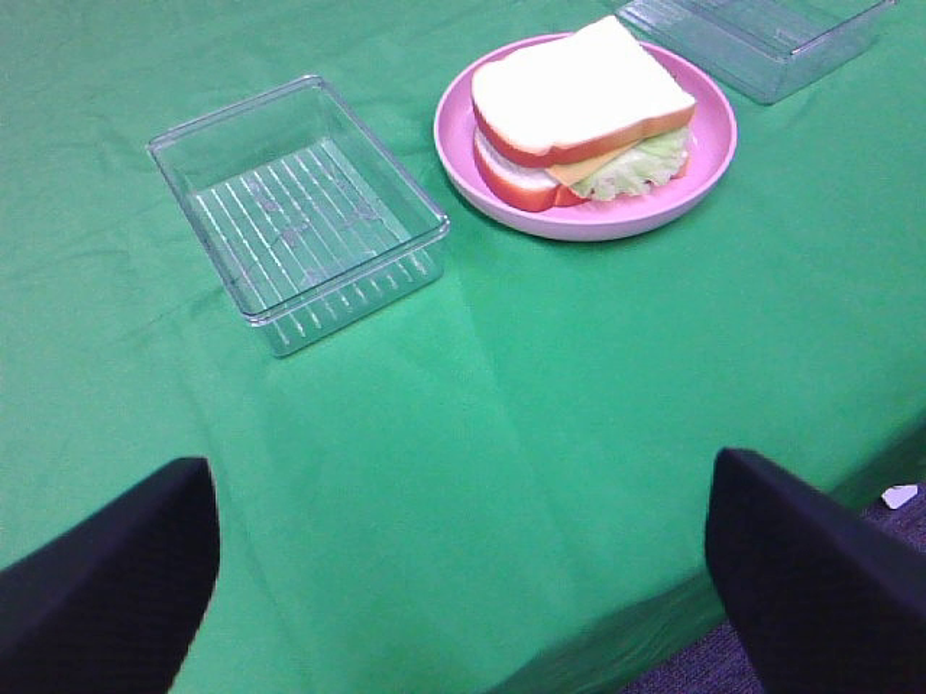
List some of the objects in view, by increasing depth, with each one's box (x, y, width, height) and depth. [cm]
- sandwich: [472, 14, 224, 199], 47.1 cm
- clear plastic basket: [149, 75, 301, 281], 50.0 cm
- pink plate: [434, 33, 302, 208], 51.0 cm
- clear plastic basket: [616, 0, 280, 104], 53.0 cm

